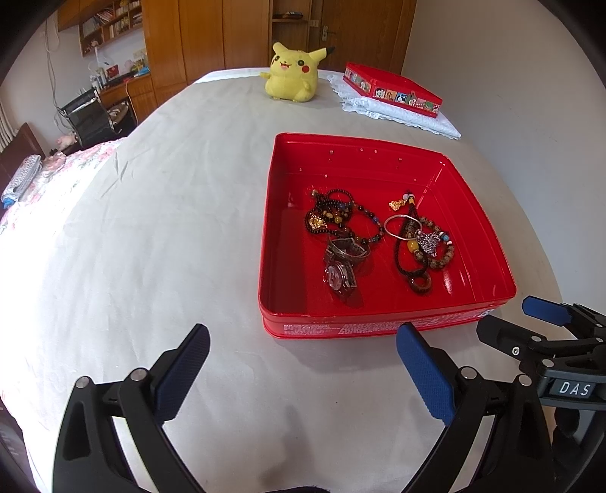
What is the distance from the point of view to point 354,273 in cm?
23.9

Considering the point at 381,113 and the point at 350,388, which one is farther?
the point at 381,113

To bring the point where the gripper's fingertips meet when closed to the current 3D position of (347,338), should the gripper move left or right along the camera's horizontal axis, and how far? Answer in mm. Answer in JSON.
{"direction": "right", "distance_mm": 41}

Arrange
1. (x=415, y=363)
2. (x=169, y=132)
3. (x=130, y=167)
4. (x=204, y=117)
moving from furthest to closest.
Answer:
(x=204, y=117), (x=169, y=132), (x=130, y=167), (x=415, y=363)

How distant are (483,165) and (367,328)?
585 mm

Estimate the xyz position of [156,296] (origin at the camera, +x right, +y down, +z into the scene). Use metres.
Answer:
(-0.154, 0.040, 0.208)

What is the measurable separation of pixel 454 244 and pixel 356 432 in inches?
10.24

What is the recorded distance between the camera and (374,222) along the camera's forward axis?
27.9 cm

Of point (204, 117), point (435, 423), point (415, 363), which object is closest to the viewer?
point (415, 363)

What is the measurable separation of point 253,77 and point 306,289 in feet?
2.580

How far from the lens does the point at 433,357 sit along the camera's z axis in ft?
0.236

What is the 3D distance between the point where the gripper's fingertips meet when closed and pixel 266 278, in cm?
5.8

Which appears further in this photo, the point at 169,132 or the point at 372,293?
the point at 169,132

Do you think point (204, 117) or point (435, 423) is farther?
point (204, 117)

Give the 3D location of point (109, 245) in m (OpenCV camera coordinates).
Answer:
(-0.264, -0.017, 0.235)

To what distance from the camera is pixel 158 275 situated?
0.220m

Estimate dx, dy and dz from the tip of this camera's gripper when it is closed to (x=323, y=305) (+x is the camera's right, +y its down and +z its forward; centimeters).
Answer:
(1.9, 1.0, 8.9)

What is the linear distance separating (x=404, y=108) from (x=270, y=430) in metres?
0.726

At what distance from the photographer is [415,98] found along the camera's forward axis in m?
0.471

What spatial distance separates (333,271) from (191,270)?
0.147 meters

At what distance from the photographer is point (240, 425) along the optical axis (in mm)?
153

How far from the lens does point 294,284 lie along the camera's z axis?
8.99 inches

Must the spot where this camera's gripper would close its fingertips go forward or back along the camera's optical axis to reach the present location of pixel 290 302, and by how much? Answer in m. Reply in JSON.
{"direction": "forward", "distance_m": 0.087}

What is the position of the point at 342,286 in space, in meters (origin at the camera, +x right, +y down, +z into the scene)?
(0.036, 0.026, 0.212)

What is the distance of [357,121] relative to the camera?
0.443 meters

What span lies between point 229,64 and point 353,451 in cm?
222.3

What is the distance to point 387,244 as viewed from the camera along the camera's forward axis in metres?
0.263
